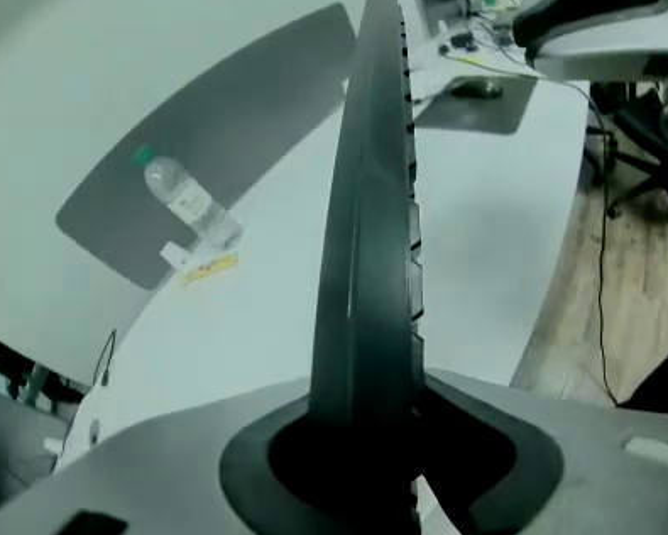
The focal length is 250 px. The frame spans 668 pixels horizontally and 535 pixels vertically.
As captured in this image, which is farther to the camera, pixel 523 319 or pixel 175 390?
pixel 175 390

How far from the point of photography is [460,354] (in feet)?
0.678

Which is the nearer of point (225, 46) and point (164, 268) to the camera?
point (164, 268)

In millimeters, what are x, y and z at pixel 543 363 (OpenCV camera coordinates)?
(782, 399, 760)

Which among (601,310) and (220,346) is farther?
(601,310)

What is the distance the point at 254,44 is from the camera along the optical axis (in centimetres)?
42.2

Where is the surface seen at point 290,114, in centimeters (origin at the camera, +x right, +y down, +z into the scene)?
(-11.6, -35.8, 54.9)

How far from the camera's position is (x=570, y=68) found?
63 millimetres

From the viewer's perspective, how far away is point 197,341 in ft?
1.265

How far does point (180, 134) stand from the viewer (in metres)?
0.425

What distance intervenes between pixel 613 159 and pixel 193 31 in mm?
1908

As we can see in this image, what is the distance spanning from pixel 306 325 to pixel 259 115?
466 mm

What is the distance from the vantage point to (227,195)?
545 millimetres

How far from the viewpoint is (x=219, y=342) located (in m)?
0.360

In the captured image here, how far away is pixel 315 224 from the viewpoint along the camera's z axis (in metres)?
0.398

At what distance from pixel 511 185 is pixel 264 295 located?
0.367m
